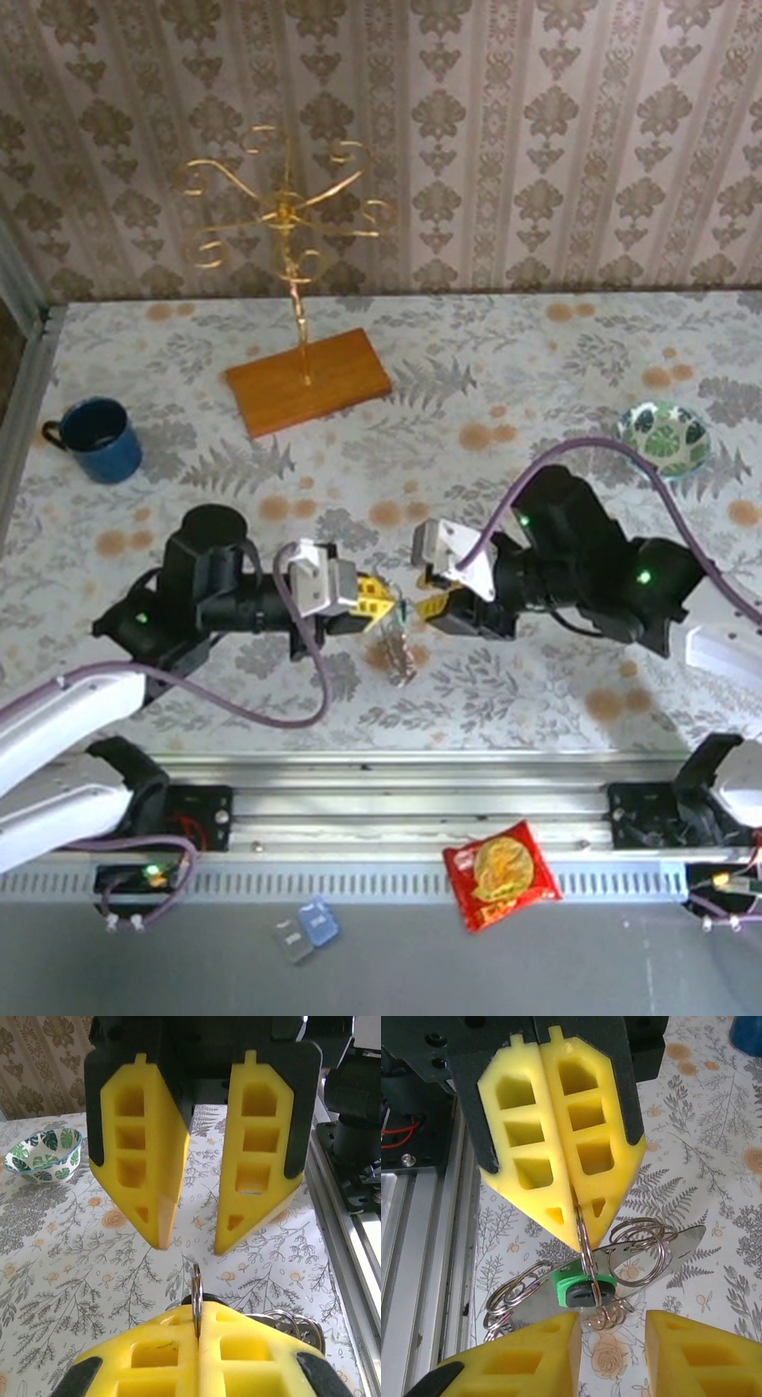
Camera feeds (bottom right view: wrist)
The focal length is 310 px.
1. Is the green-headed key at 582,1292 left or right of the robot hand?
In this image, the green-headed key at 582,1292 sits on the gripper's left.
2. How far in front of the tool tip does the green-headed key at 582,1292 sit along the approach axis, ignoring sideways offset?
Measured along the approach axis, the fingertips are short of the green-headed key at 582,1292 by 0.7 in.
